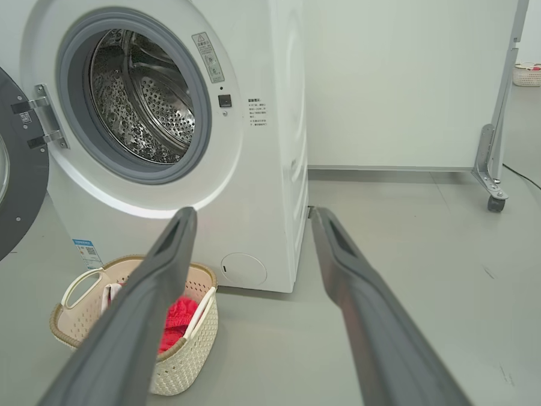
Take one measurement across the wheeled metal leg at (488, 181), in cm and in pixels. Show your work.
Actual span: about 25.2 cm
Edges: (480, 133), (494, 212)
Apparent span = sqrt((494 - 480)^2 + (212 - 133)^2) = 80 px
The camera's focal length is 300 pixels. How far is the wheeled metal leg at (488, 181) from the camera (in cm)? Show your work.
Depth = focal length * actual span / apparent span = 300 * 25.2 / 80 = 94.5 cm
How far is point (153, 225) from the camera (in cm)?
63.9
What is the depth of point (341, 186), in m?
1.105
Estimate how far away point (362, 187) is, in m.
1.077
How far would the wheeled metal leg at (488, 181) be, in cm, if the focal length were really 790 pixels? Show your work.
Depth = focal length * actual span / apparent span = 790 * 25.2 / 80 = 248.8 cm
